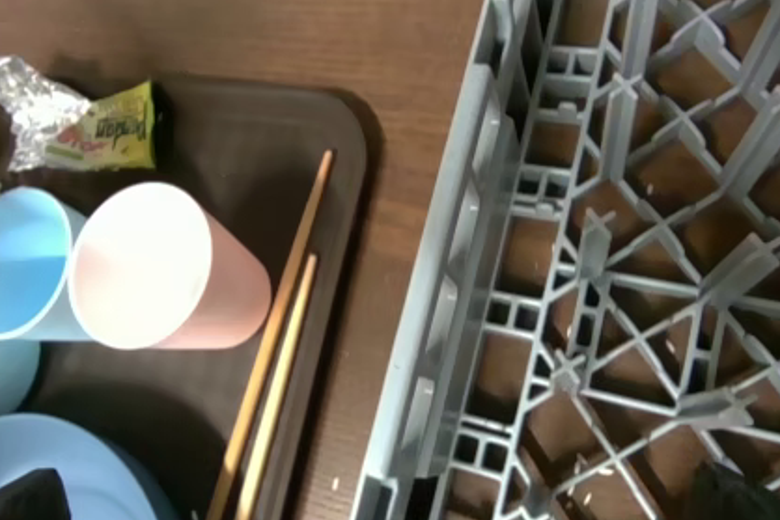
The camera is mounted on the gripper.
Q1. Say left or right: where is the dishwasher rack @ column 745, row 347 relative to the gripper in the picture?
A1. Right.

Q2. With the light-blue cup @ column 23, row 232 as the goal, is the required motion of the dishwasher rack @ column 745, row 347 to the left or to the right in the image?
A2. Left.

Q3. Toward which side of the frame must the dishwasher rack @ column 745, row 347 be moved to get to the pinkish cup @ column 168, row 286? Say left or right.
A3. Left.

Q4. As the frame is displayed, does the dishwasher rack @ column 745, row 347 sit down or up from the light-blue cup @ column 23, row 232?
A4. Down.

